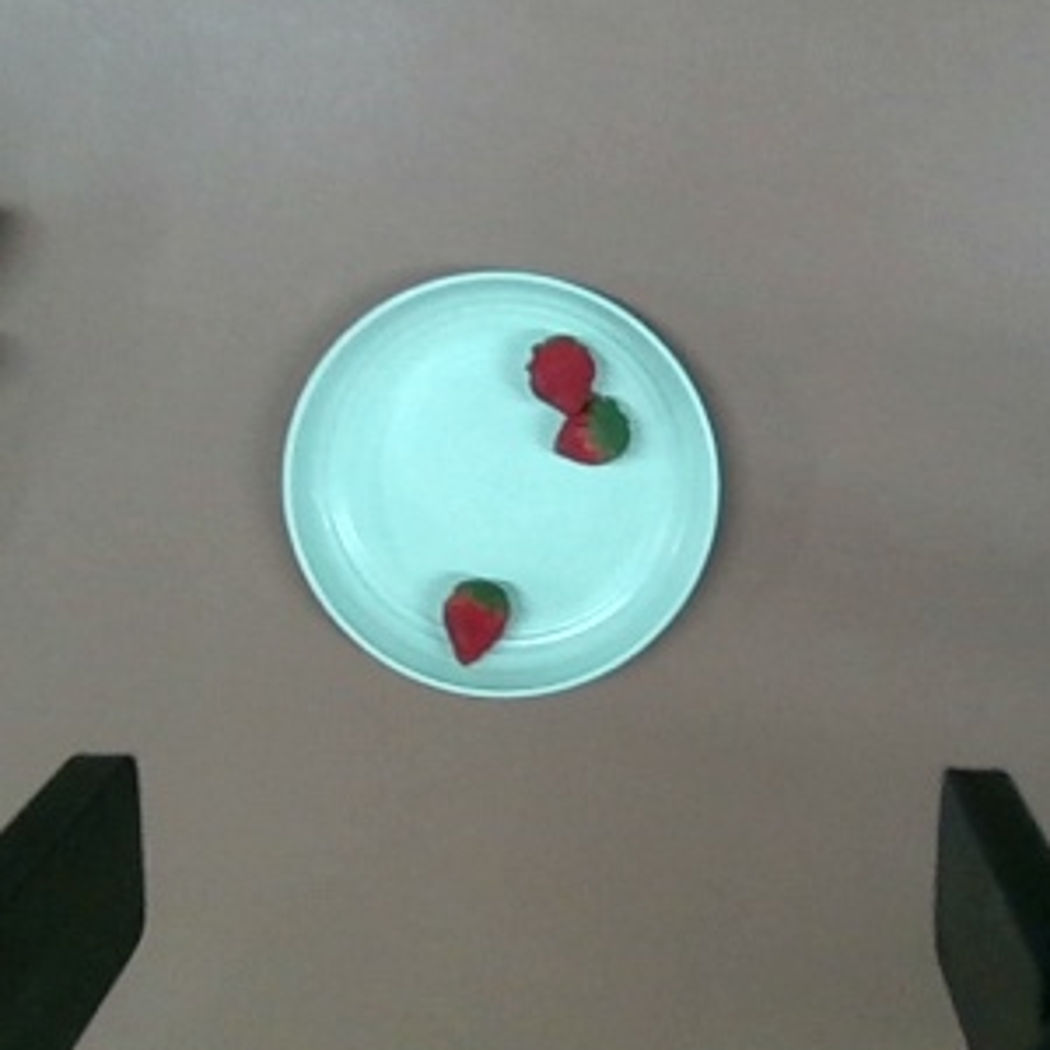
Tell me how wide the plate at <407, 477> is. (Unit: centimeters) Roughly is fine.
Somewhere near 20 cm.

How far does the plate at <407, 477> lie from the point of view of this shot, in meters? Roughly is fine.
About 0.64 m from the camera.

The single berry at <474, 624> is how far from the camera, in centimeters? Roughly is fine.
The single berry at <474, 624> sits about 63 cm away.

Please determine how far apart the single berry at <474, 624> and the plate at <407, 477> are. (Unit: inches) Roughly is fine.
About 3 in.

